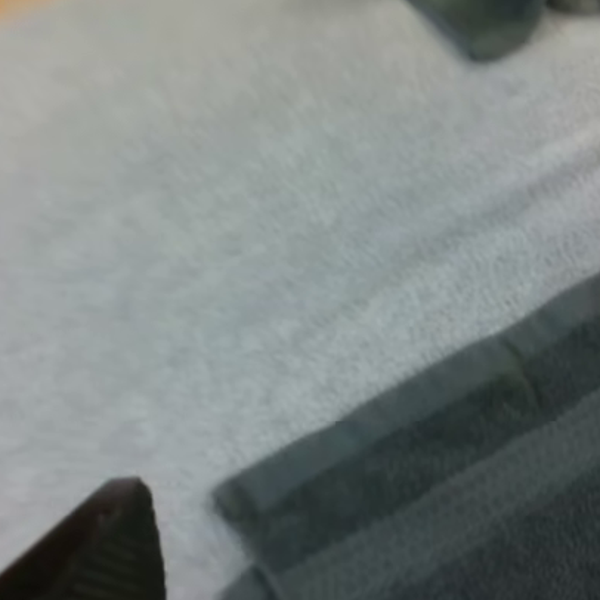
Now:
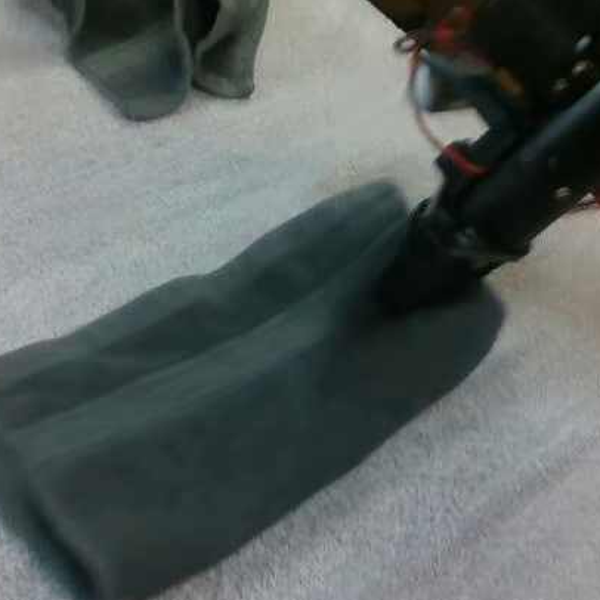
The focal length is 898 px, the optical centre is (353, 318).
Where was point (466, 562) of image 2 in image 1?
out of view
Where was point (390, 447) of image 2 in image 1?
out of view
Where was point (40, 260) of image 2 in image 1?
[396, 262]
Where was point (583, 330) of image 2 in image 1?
out of view
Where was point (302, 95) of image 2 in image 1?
out of view
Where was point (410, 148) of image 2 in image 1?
out of view
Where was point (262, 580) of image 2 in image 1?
out of view
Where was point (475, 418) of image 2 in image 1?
out of view
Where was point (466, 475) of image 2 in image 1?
out of view
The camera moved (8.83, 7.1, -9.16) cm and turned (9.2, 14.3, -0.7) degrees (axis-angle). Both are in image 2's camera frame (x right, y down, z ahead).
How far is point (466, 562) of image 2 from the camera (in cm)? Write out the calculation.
Same point in image 1: out of view, so can't triangulate
Depth ≈ 46.7 cm
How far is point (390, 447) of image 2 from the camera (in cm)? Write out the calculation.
Same point in image 1: out of view, so can't triangulate
Depth ≈ 49.5 cm
